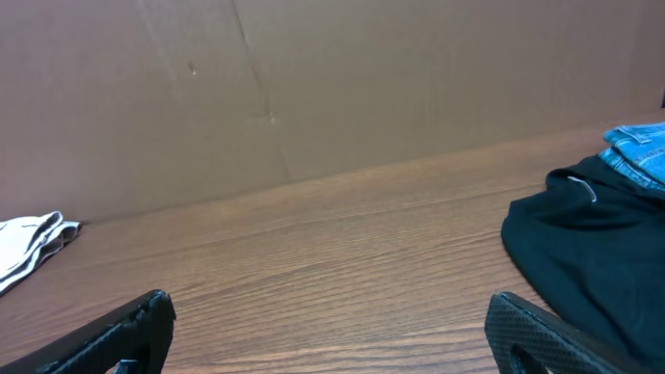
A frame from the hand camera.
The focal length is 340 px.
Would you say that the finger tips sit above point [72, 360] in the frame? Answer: Yes
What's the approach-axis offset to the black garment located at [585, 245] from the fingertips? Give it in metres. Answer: Approx. 0.20 m
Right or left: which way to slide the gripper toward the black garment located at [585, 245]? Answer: Right
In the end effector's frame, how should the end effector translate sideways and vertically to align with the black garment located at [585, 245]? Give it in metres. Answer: 0.24 m to the right, then 0.11 m down
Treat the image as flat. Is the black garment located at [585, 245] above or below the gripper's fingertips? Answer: Above
